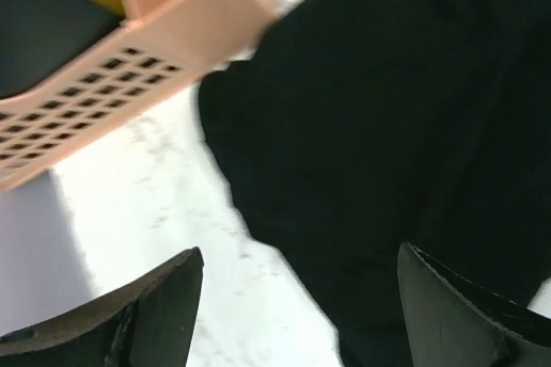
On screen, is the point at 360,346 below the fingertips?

Yes.

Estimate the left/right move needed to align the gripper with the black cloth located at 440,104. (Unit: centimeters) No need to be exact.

Probably 9 cm to the right.

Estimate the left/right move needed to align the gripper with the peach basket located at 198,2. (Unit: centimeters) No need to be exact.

Probably 6 cm to the left.

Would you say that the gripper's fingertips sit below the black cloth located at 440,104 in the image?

Yes.

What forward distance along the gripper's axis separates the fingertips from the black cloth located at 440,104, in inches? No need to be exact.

5 in forward.

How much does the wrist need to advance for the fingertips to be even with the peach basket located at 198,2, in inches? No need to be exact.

Estimated 6 in.

